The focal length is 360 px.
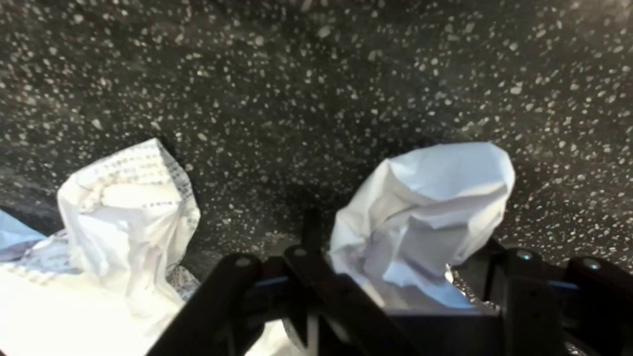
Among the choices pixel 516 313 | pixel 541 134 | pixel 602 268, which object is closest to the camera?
pixel 516 313

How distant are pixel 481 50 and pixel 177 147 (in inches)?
4.75

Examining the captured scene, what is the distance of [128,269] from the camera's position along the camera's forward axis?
14.4 centimetres

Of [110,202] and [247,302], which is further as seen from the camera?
[110,202]

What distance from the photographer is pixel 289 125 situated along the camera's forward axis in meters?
0.141

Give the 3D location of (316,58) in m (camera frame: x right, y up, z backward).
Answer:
(-0.001, 0.042, -0.124)

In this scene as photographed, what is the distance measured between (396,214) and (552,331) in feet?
0.201

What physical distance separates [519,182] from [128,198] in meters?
0.157

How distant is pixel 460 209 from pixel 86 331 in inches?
6.64

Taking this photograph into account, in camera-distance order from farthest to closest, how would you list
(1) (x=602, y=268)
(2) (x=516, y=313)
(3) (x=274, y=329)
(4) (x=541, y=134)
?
(3) (x=274, y=329) > (4) (x=541, y=134) > (1) (x=602, y=268) > (2) (x=516, y=313)

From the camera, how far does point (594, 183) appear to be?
0.146m

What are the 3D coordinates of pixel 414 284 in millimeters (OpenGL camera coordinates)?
(36, -39, -135)

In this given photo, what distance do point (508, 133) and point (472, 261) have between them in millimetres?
51

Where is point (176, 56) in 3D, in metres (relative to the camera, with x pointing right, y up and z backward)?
(-0.050, 0.044, -0.128)

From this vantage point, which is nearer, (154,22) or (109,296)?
(154,22)

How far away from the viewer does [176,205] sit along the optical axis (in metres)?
0.154

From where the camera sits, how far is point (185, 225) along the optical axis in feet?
0.546

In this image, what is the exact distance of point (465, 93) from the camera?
0.127 metres

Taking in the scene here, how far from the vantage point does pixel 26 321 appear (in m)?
0.157

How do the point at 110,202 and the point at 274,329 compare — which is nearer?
the point at 110,202

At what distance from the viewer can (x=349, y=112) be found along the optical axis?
136 millimetres

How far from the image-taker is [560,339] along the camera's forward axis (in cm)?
7.7

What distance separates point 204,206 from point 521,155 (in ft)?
0.453
